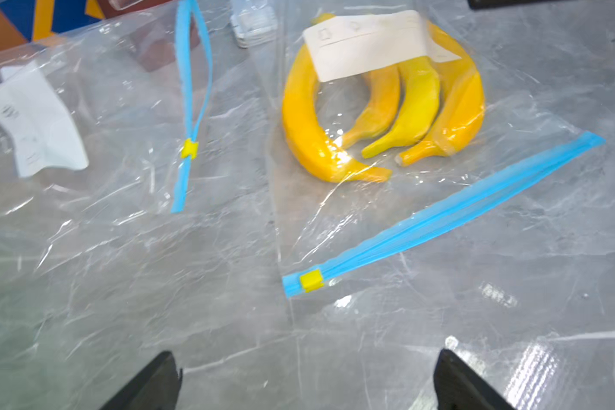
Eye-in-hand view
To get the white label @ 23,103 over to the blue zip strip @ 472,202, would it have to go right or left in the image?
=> right
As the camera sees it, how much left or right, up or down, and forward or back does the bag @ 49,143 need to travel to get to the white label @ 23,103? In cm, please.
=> left by 2.0, up by 3.2, back by 0.4
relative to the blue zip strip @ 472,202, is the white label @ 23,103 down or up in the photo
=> up
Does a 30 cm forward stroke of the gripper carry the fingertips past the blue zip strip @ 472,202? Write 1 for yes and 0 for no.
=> 1
